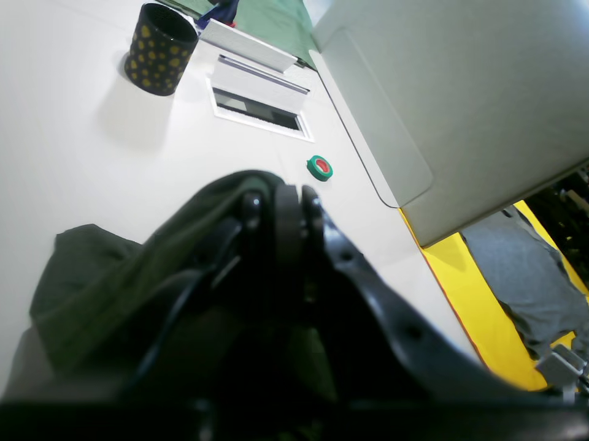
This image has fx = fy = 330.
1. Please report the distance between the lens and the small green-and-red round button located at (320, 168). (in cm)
Around 65.8 cm
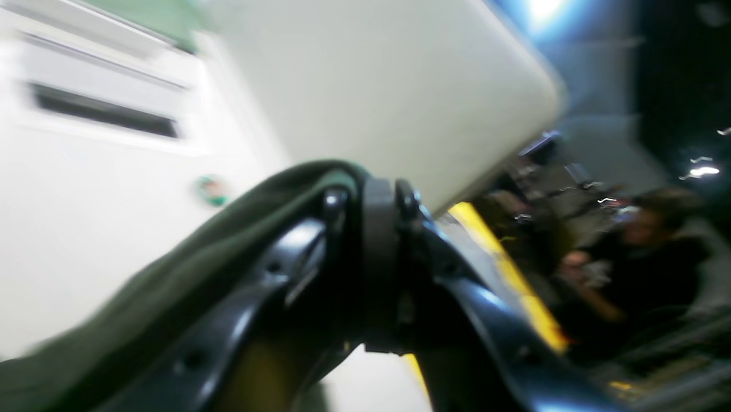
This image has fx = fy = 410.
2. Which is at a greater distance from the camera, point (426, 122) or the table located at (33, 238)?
Point (426, 122)
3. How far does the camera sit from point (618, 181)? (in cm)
Around 398.8 cm
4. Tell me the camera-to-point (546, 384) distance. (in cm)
Around 5.7 cm
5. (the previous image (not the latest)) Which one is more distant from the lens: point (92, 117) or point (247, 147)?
Point (247, 147)
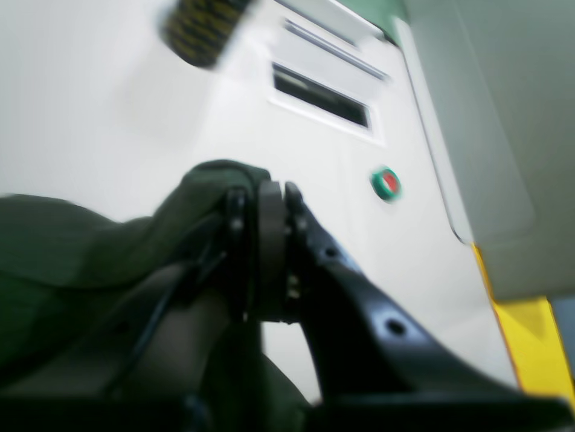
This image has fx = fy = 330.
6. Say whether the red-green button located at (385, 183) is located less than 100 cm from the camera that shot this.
Yep
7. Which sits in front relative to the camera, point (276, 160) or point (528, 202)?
Point (276, 160)
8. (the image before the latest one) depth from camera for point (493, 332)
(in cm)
Around 6.6 cm
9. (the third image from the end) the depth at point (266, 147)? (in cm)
Around 60.2 cm
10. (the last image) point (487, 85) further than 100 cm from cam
Nope
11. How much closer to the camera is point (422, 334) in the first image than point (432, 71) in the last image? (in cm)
70.2 cm
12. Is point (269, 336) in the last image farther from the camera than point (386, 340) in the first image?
Yep
